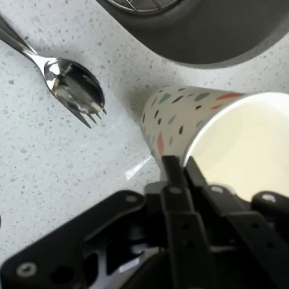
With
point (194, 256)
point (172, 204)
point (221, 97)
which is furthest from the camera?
point (221, 97)

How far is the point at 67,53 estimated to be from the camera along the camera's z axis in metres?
0.24

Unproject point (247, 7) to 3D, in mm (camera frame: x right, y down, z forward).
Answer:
(114, -152, 357)

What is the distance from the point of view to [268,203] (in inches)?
4.77

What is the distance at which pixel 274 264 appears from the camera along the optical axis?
82 millimetres

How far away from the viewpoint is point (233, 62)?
0.29 metres

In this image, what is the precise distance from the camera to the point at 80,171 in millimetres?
288

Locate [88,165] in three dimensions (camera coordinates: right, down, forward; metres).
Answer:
(-0.053, 0.020, 0.287)

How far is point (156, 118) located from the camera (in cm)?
21.4

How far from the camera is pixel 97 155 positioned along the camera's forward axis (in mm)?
284

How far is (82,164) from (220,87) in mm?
143

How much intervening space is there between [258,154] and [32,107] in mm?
173

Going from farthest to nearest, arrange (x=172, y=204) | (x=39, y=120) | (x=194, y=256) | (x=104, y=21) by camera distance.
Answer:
(x=39, y=120) > (x=104, y=21) > (x=172, y=204) > (x=194, y=256)

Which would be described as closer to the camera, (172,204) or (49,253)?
(49,253)

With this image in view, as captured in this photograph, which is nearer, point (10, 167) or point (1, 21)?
point (1, 21)

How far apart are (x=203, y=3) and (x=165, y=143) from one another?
0.33m

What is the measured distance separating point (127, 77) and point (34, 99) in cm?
7.8

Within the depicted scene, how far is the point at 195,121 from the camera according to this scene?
16.4cm

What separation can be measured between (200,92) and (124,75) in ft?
0.27

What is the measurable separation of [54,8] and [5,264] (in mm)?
190

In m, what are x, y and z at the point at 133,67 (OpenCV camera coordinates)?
(-0.010, -0.064, 0.256)

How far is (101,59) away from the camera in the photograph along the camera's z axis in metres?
0.25

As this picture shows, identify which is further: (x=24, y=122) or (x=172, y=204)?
(x=24, y=122)
